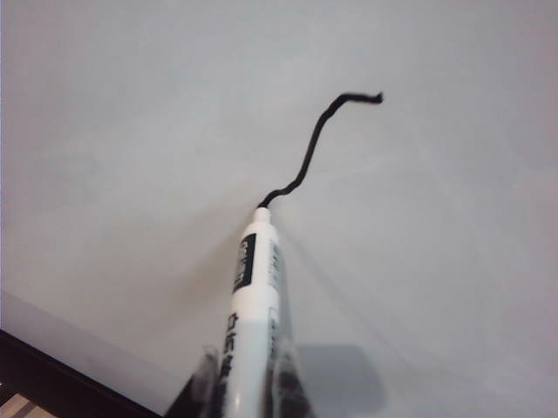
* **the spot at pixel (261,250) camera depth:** 135 millimeters.
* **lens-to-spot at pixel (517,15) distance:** 114 millimeters.
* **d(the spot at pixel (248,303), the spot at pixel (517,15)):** 113 millimeters.
